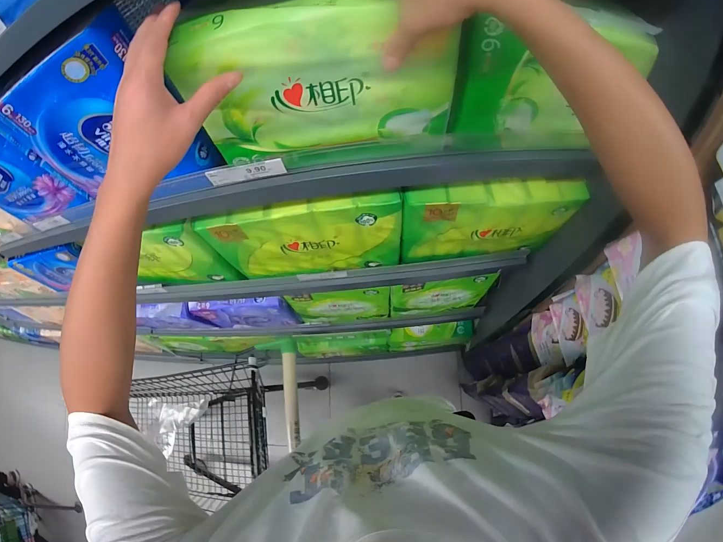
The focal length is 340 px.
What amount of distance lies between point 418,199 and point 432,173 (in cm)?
4.6

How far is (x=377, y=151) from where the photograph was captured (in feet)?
1.220

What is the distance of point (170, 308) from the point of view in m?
0.834

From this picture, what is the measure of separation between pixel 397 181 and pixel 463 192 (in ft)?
0.334

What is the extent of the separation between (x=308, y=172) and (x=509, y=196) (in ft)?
0.966

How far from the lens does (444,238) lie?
1.862 ft

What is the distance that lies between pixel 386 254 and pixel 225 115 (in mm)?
405

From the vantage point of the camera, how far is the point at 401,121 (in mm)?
325

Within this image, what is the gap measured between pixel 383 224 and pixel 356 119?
0.217 meters

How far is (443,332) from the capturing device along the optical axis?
1.222m

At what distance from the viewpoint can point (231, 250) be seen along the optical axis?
1.822 feet

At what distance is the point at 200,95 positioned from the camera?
0.198 metres

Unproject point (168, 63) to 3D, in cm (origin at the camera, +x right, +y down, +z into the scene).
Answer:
(-16.0, -18.0, 21.1)

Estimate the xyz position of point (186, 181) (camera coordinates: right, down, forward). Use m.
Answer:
(-0.222, -0.115, 0.375)

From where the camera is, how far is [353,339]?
1.239 m

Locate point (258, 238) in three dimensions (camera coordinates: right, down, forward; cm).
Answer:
(-16.7, -5.2, 52.4)

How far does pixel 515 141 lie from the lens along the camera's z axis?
37.5 centimetres

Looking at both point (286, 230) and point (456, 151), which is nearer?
point (456, 151)

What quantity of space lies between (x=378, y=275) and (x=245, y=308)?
1.197ft
